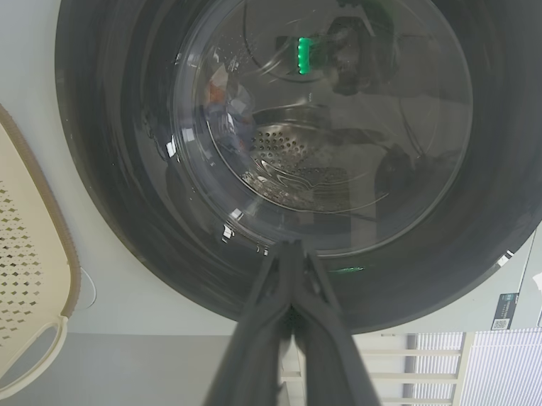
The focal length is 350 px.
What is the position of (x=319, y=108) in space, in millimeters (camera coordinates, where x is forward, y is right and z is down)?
(332, 47, -92)

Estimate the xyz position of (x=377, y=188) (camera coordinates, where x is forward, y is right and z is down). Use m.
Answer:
(0.359, 0.113, -0.015)

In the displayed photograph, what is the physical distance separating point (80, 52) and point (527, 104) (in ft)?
1.277

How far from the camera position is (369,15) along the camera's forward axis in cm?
28.8

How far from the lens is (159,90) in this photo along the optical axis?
329mm

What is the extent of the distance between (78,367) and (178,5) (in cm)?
62.7

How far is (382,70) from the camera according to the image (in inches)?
12.42

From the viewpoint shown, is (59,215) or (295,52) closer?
(295,52)

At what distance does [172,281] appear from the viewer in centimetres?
39.4

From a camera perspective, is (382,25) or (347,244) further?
(347,244)

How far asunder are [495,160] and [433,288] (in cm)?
14.9

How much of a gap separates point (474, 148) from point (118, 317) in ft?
1.657

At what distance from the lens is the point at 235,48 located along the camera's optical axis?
323mm

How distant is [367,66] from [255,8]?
114 millimetres

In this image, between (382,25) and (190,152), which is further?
(190,152)

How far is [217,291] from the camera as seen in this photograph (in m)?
0.395

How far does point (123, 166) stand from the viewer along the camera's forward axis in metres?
0.347

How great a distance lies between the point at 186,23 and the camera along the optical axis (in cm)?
30.7

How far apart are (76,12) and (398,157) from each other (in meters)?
0.317

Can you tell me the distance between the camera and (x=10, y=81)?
0.361m

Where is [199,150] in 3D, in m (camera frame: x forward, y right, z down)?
(0.374, -0.076, -0.056)
